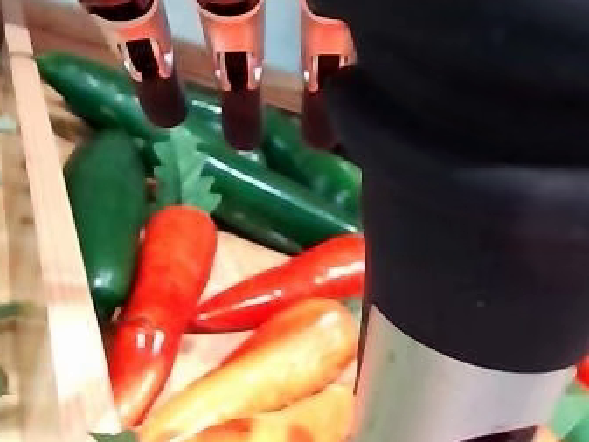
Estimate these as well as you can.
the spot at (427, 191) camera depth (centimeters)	5.9
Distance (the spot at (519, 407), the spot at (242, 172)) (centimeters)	34.3
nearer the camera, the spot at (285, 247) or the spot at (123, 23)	spot at (123, 23)
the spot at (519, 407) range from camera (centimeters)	7.3
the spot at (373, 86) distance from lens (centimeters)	6.2
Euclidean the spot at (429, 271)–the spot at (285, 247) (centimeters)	34.5
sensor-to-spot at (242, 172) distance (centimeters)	40.2
